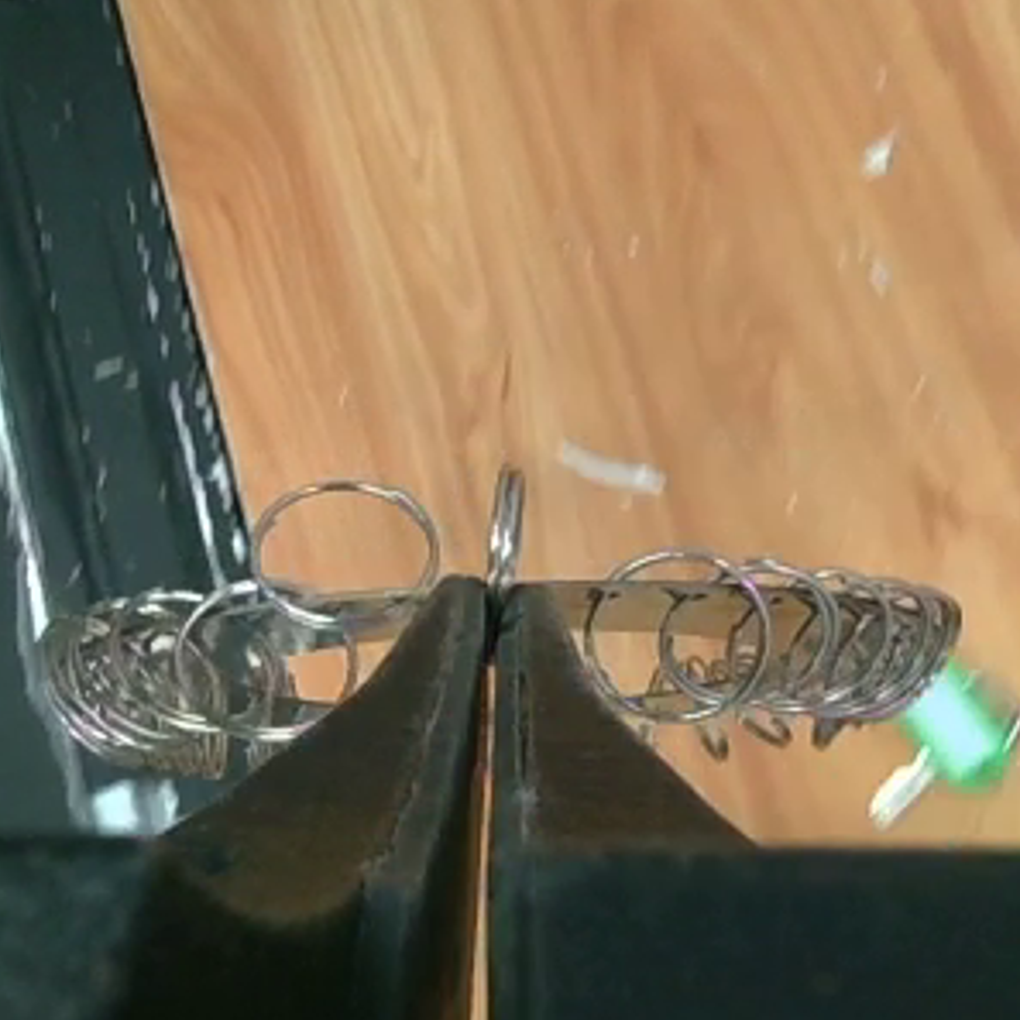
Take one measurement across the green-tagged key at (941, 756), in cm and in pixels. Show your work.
Real span ≈ 5.5 cm
Opposite edges: (879, 824), (1005, 688)
Span in the image = sqrt((1005 - 879)^2 + (824 - 688)^2) = 185 px
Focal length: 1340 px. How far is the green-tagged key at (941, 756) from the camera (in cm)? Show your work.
Depth = focal length * real span / span in the image = 1340 * 5.5 / 185 = 39.8 cm
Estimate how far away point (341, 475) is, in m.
0.410
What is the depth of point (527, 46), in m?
0.445
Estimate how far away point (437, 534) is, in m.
0.405
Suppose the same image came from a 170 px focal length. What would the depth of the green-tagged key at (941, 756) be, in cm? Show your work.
Depth = focal length * real span / span in the image = 170 * 5.5 / 185 = 5.1 cm
